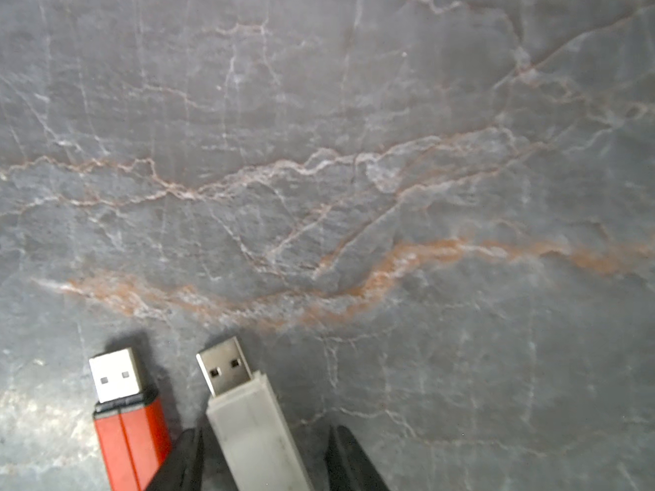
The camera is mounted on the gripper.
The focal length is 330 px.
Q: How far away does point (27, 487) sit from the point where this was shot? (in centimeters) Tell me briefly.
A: Approximately 8.2 centimetres.
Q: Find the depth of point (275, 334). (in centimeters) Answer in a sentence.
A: That's 9.4 centimetres.
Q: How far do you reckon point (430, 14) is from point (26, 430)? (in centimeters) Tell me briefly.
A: Looks like 16.1 centimetres.
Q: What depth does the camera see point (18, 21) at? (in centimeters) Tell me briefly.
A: Approximately 8.0 centimetres.
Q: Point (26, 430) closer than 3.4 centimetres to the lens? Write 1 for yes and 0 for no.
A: 0
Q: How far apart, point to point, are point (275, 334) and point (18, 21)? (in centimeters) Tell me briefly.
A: Around 11.0 centimetres.
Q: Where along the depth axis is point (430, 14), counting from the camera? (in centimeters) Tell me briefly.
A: Maybe 10.1 centimetres.
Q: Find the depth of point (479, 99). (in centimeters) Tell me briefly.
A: About 10.3 centimetres.
